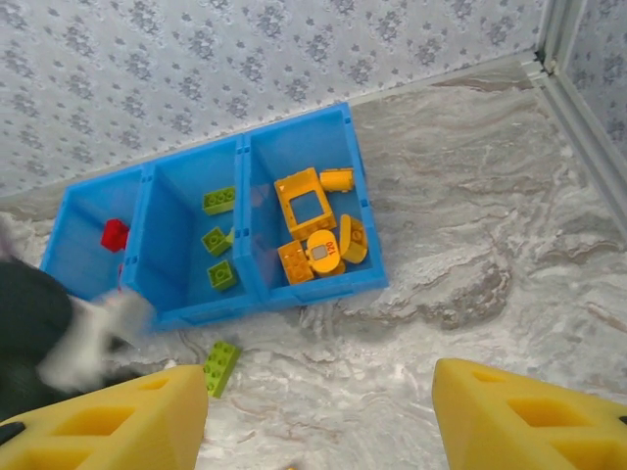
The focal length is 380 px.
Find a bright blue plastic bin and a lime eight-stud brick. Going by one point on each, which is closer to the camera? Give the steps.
Bright blue plastic bin: pixel (318, 139), depth ~ 54.5 cm
Lime eight-stud brick: pixel (222, 357), depth ~ 47.7 cm
Compare the depths: 47.7 < 54.5
Closer: lime eight-stud brick
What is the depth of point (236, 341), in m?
0.51
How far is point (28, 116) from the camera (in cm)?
68.9
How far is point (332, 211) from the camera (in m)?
0.56
